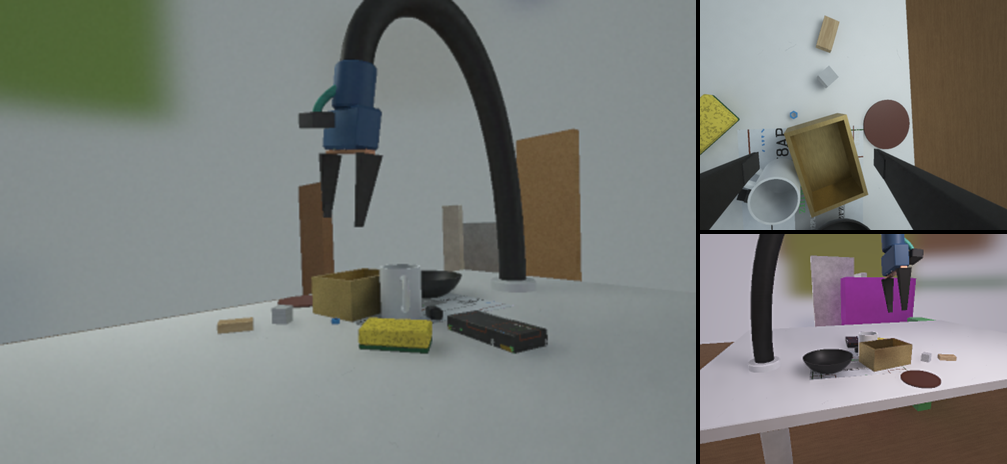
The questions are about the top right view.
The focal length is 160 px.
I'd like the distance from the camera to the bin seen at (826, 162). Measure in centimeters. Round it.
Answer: I'd say 30 centimeters.
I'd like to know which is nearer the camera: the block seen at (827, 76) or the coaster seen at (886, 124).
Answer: Looks like the block.
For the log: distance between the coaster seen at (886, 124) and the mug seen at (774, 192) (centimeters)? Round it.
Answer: 24 centimeters or so.
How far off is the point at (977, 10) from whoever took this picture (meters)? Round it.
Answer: Approximately 1.61 meters.
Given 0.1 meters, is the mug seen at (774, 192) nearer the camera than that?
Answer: No
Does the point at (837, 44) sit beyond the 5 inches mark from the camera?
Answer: Yes
